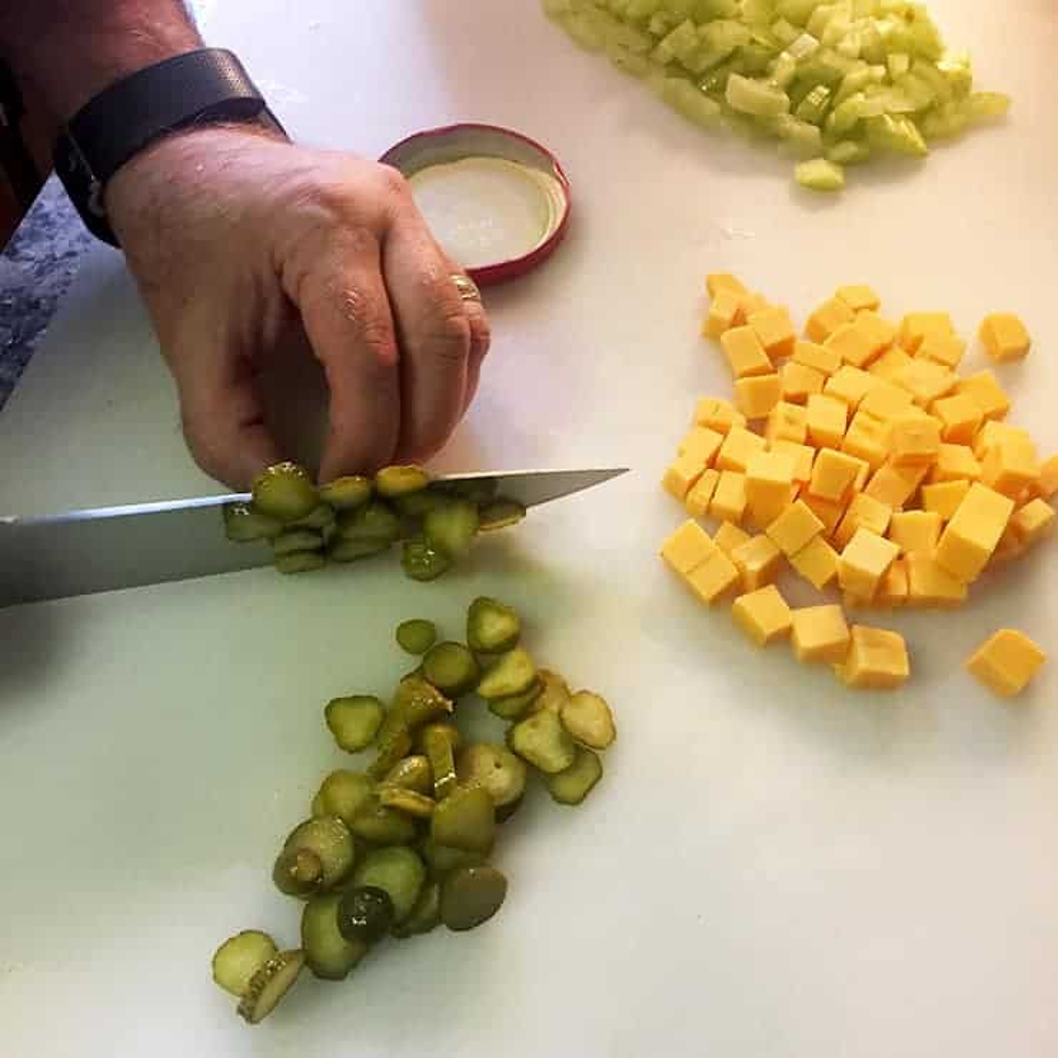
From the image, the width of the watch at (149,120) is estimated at 2.5 cm.
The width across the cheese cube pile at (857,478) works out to 13.5 cm.
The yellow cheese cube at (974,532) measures 1.6 cm across.
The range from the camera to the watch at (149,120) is 67.4 cm.
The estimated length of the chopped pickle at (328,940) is 2.4 cm.
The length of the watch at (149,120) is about 7.6 cm.
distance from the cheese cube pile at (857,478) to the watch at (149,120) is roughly 27.7 cm
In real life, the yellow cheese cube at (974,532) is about 2.9 cm long.
